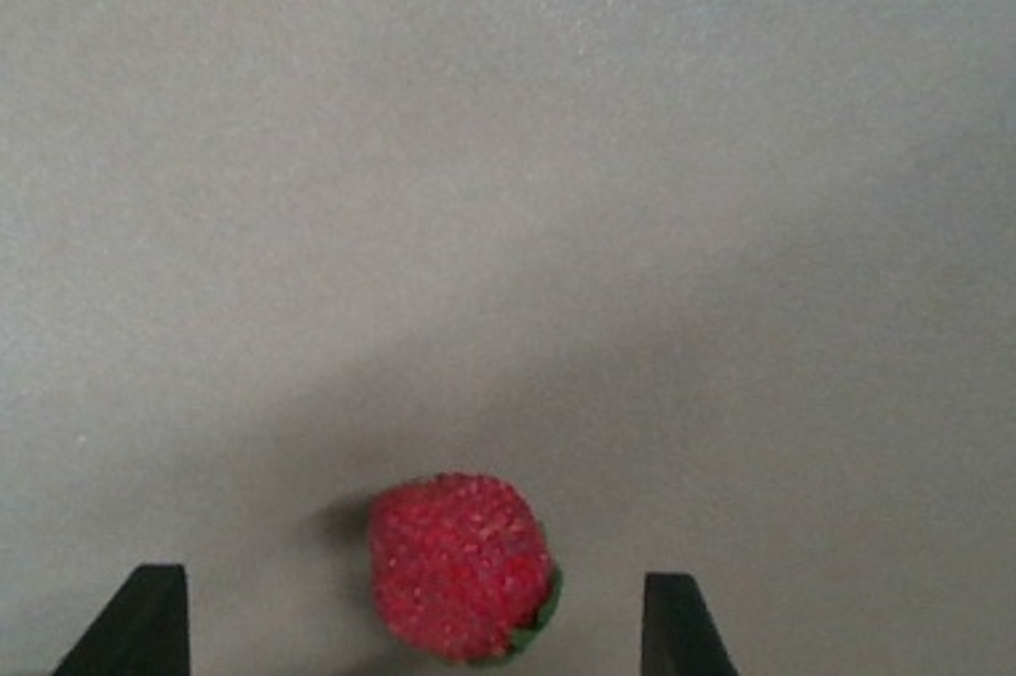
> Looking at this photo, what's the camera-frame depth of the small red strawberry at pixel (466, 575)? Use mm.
171
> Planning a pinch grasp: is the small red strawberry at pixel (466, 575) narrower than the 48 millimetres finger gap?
yes
